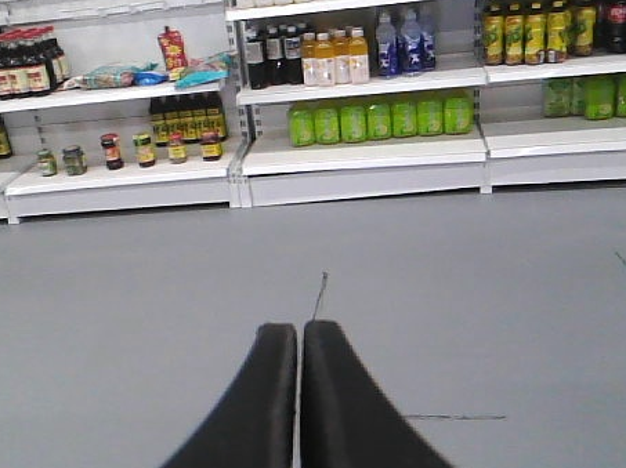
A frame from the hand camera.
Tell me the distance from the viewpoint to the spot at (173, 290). The camera is 79.1 inches from the spot at (173, 290).
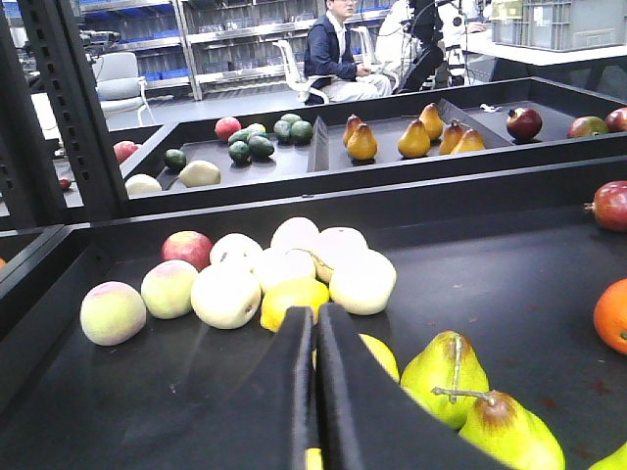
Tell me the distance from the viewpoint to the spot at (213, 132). The camera is 61.3 inches from the spot at (213, 132).
